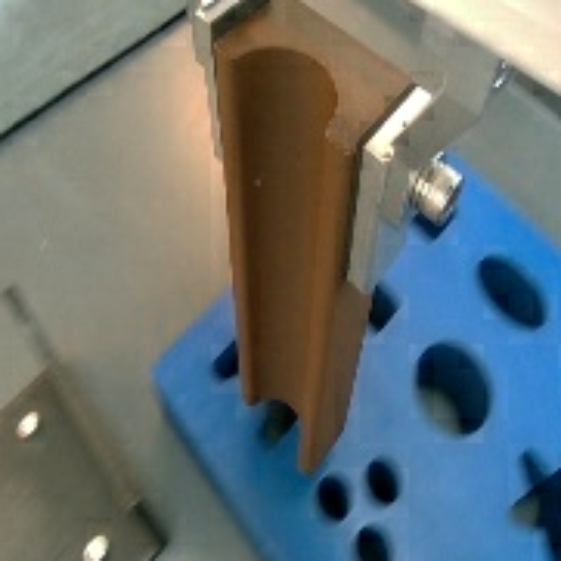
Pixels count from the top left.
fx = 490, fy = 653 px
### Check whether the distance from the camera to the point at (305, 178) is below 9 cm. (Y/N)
N.

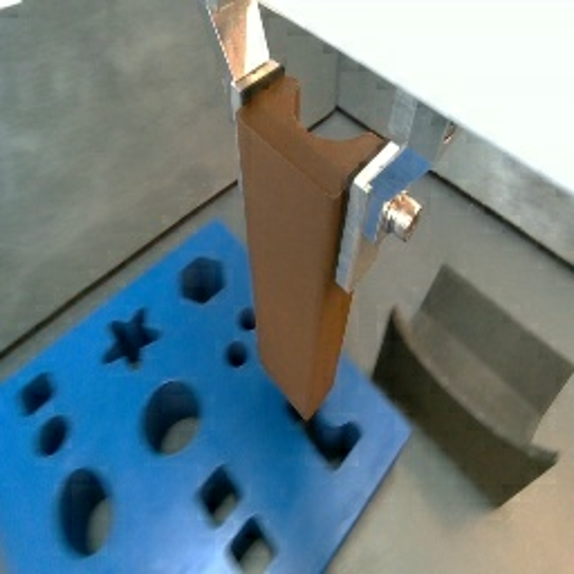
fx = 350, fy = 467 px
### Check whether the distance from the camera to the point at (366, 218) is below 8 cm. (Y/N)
N.

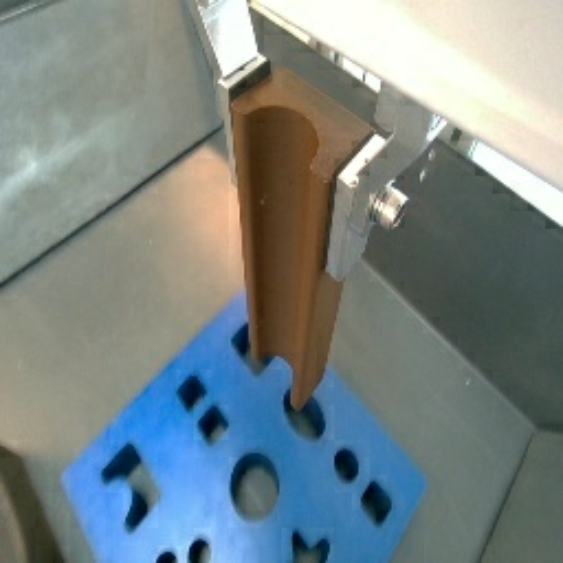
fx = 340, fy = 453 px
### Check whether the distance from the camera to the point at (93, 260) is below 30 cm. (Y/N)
N.

